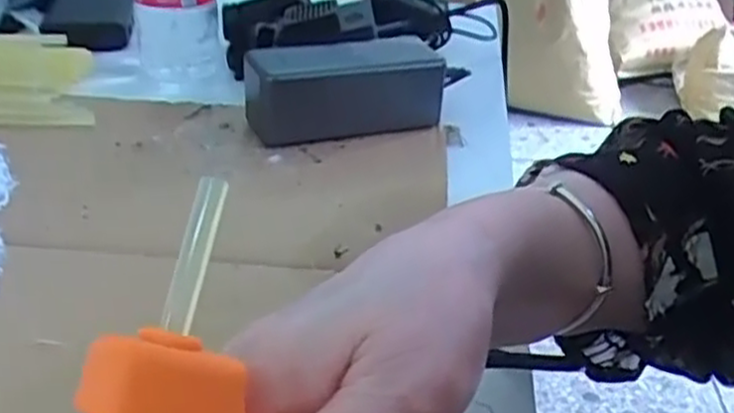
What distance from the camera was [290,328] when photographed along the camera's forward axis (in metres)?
0.204

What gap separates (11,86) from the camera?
1.809ft

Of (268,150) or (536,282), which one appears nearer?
(536,282)

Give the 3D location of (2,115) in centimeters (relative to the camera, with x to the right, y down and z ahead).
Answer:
(-25.3, -6.3, 52.6)

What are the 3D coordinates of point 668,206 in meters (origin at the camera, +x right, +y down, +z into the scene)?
(0.122, 0.000, 0.308)

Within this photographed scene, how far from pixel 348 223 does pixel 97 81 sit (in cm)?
30.5

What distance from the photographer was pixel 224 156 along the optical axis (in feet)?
1.622

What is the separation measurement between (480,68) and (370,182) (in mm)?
255

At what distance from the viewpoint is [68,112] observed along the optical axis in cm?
54.3

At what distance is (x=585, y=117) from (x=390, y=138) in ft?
7.425

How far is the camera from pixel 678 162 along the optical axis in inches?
12.63

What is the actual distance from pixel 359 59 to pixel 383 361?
0.351 m

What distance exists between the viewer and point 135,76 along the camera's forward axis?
2.093 feet

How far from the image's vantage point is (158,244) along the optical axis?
0.405m

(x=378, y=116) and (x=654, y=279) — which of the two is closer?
(x=654, y=279)

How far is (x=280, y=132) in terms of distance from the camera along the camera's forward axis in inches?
19.50

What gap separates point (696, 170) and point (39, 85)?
0.469m

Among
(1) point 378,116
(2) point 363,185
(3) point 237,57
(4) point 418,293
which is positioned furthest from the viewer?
(3) point 237,57

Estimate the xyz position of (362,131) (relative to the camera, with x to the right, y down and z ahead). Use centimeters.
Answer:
(-0.3, -5.1, 51.2)

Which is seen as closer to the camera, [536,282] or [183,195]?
[536,282]

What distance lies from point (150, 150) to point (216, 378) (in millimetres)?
353

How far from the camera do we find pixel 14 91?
21.63 inches

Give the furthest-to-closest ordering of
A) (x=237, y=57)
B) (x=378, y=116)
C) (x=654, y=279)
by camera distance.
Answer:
(x=237, y=57)
(x=378, y=116)
(x=654, y=279)
